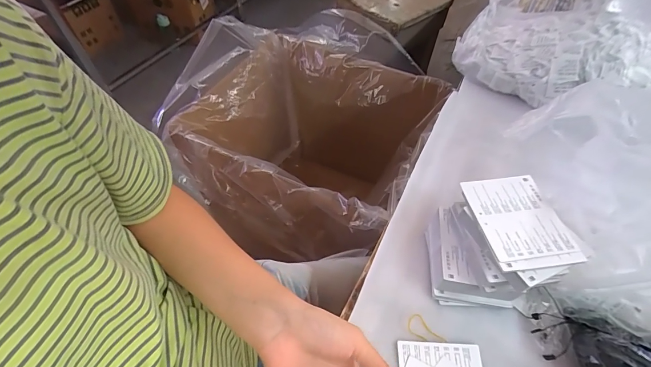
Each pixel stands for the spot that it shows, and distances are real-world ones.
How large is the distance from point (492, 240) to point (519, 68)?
1.337 ft

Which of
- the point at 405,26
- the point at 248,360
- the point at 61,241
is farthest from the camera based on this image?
the point at 405,26

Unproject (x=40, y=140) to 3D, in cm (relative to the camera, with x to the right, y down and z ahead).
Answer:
(-16.5, -2.5, 18.8)

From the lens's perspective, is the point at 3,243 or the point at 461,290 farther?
the point at 461,290

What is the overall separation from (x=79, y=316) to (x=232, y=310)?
0.355 feet

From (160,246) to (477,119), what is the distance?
532mm

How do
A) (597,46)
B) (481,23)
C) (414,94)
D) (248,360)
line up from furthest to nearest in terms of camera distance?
(414,94)
(481,23)
(597,46)
(248,360)

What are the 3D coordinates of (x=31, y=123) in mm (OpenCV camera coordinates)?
(-163, -33, 179)

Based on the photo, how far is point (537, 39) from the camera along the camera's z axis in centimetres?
60.3

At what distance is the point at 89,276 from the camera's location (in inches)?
7.85

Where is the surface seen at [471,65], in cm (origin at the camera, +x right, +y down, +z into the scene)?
(28.4, -22.9, 62.9)

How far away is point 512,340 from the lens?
0.368m

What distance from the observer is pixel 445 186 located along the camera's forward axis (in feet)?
1.647

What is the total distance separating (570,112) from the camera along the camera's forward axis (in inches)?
15.51

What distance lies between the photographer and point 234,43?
35.61 inches

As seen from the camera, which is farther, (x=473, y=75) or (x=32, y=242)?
(x=473, y=75)

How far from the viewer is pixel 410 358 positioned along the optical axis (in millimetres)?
349

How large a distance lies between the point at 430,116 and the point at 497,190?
61.0 centimetres

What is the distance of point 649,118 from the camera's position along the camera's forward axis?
34.9 cm

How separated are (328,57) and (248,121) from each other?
1.002 feet

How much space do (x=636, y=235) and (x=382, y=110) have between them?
0.715 meters

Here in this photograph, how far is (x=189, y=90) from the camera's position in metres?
0.830
